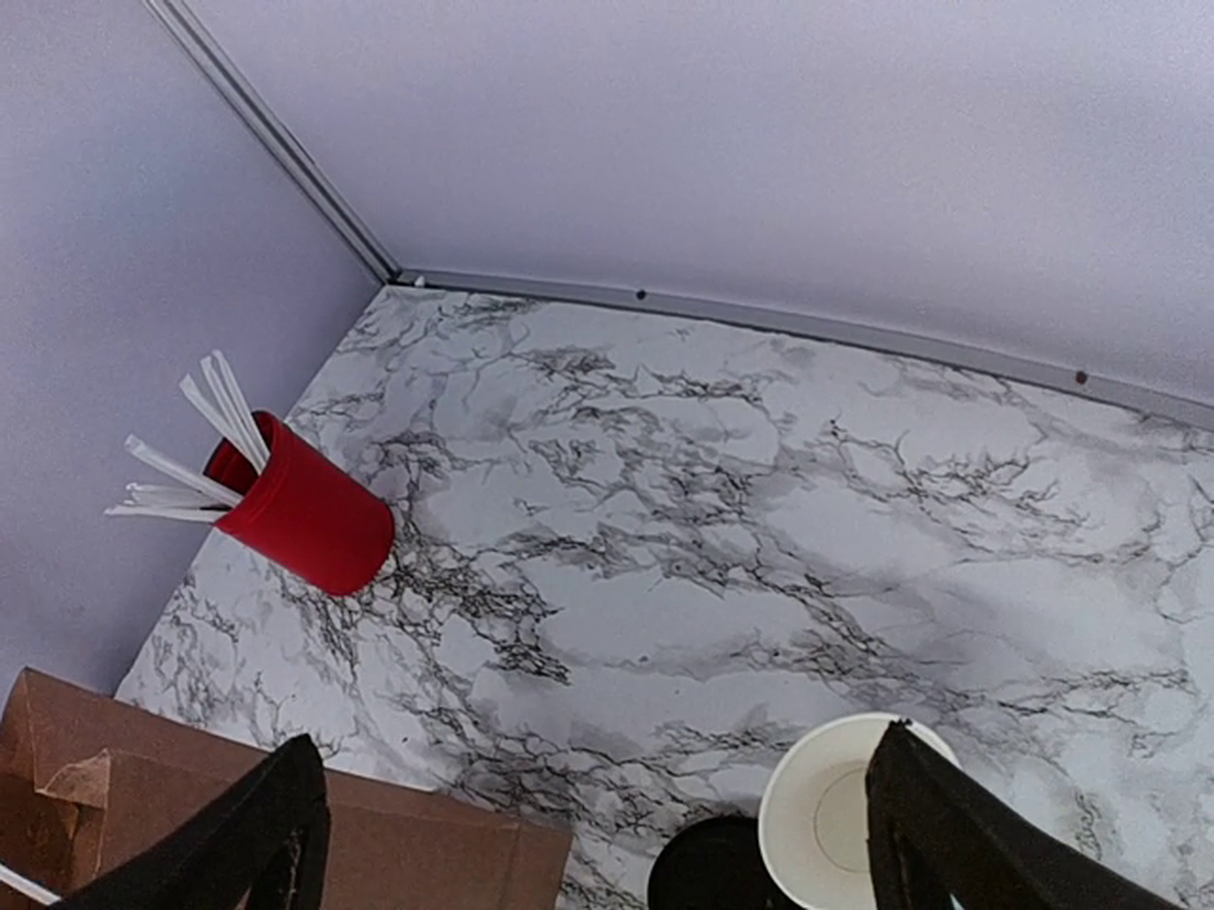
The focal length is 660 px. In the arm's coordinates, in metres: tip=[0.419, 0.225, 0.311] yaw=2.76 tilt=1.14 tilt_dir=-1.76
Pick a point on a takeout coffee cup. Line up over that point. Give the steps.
Takeout coffee cup: at (816, 804)
Where the gripper would land: (776, 829)
Error right in the picture ≈ 0.018 m
Error up in the picture ≈ 0.007 m
Picture right, in the arm's axes = (cos(yaw), sin(yaw)) = (cos(2.76), sin(2.76)) = (-0.928, 0.372)
Picture up, in the arm's axes = (-sin(yaw), cos(yaw)) = (-0.372, -0.928)
Move = error right × picture right + error up × picture up = 0.018 × (-0.928, 0.372) + 0.007 × (-0.372, -0.928) = (-0.019, 0.000) m
Target = tip + move = (0.419, 0.225) + (-0.019, 0.000) = (0.400, 0.225) m
Distance to move = √((-0.019)² + 0.000²) = 0.019 m
Lined up already (within 0.02 m)? 0.019 < 0.02, so yes
